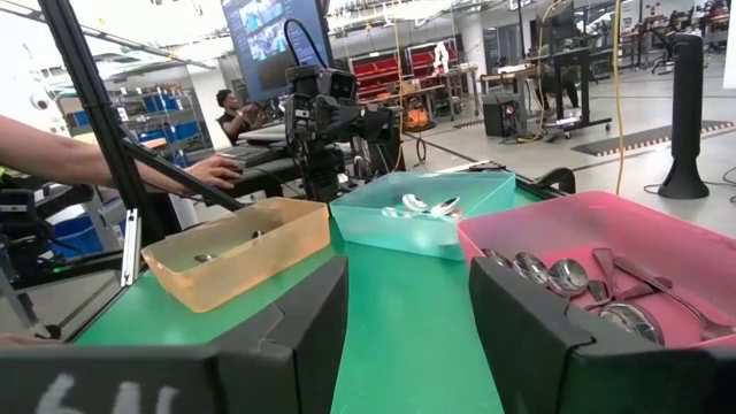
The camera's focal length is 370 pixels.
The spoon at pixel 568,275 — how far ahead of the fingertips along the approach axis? 23.2 cm.
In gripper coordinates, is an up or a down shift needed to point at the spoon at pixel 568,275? Down.
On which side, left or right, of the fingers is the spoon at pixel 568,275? Right.
